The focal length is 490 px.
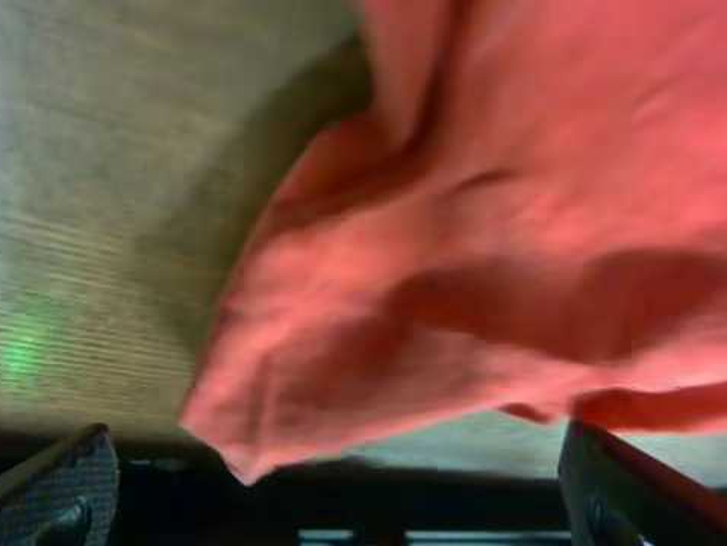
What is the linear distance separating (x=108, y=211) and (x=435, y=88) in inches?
2.40

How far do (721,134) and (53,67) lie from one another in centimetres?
11.2

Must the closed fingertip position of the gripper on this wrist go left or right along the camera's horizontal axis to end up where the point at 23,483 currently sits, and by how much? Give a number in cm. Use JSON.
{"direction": "left", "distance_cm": 4.4}

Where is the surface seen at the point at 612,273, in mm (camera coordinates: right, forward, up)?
(55, 111, 0)

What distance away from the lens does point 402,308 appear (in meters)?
0.104

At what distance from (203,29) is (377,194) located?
0.037m

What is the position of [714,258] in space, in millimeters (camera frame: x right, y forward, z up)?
(77, 111, 3)

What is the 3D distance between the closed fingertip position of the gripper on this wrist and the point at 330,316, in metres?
0.026

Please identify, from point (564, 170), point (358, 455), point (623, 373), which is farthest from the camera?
point (358, 455)

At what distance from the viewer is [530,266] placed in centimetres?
10.5

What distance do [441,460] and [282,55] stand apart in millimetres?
158

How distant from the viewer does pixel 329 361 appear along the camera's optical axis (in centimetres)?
11.0

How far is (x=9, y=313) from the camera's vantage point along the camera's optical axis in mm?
100

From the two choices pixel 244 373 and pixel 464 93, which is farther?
pixel 244 373

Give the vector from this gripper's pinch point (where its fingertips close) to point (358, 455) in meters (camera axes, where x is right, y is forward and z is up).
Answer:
(0.003, 0.076, -0.030)

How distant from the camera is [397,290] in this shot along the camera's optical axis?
10.2 cm

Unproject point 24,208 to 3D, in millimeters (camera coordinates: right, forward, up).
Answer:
(-60, 84, 11)

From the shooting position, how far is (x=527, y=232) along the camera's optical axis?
0.099 m

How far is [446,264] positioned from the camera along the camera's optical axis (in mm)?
101

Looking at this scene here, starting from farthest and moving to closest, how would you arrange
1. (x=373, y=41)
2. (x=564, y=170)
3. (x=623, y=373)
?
1. (x=623, y=373)
2. (x=564, y=170)
3. (x=373, y=41)

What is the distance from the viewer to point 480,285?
10.5 cm

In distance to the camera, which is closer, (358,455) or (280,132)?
(280,132)

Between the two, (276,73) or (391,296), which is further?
(391,296)

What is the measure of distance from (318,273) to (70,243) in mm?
47

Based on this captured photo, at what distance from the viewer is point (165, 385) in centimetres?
12.6

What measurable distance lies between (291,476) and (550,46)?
0.507ft

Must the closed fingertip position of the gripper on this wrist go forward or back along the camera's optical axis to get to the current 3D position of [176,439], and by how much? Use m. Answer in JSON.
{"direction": "forward", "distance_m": 0.051}
